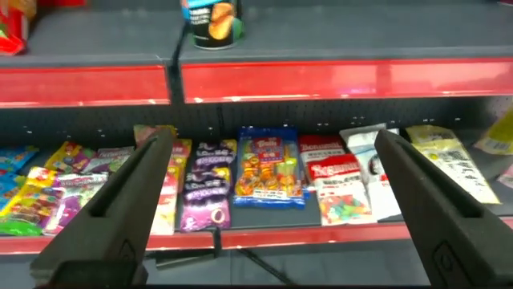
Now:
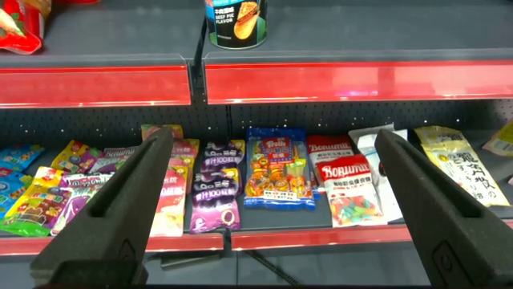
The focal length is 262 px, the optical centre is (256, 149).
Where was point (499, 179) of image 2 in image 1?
[489, 177]
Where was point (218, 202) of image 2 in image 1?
[209, 201]
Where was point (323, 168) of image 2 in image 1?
[313, 167]
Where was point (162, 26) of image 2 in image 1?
[144, 28]
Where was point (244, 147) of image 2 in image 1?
[235, 146]
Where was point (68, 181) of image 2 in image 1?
[61, 181]
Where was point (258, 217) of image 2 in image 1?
[248, 216]
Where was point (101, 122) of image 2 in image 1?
[94, 123]
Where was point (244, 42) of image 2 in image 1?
[221, 42]
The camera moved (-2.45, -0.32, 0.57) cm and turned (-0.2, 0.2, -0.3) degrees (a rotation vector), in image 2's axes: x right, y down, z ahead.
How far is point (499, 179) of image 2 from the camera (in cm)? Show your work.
Same point in image 1: (489, 177)
Lens distortion: small
Corrected for the turn = (489, 177) rotated by (0.2, -0.2, 0.3) degrees = (487, 177)
Parallax in x = 487 - 499 = -12 px
Pixels from centre = 487 - 256 = 231 px
Depth = (focal length · move right - pixels from centre · move ahead) / parallax = (262 · (-2.45) - 231 · 0.57) / (-12) = (-641.9 - 131.67) / (-12) = -773.57 / (-12) = 64.5 cm
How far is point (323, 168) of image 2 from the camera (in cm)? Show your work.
Same point in image 1: (313, 167)
Lens distortion: small
Corrected for the turn = (313, 167) rotated by (0.2, -0.2, 0.3) degrees = (312, 166)
Parallax in x = 312 - 323 = -11 px
Pixels from centre = 312 - 256 = 56 px
Depth = (focal length · move right - pixels from centre · move ahead) / parallax = (262 · (-2.45) - 56 · 0.57) / (-11) = (-641.9 - 31.92) / (-11) = -673.82 / (-11) = 61.3 cm
